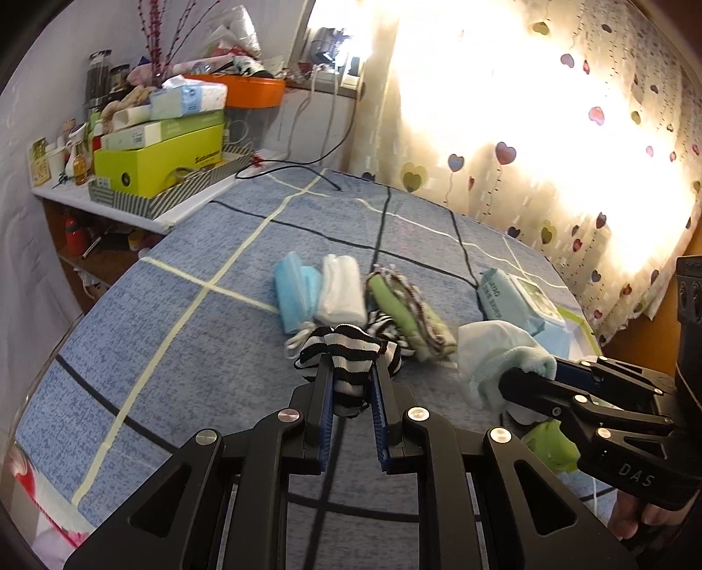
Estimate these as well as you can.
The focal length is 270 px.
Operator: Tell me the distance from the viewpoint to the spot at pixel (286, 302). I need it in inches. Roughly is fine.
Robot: roughly 10 in
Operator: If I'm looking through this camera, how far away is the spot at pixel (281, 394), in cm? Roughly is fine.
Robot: roughly 20 cm
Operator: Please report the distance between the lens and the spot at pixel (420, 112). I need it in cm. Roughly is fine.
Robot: roughly 52 cm
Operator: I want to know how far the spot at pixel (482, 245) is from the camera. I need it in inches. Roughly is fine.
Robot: roughly 20 in
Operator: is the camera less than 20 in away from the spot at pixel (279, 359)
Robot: yes
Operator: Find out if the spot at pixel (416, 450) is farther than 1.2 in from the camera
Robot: yes
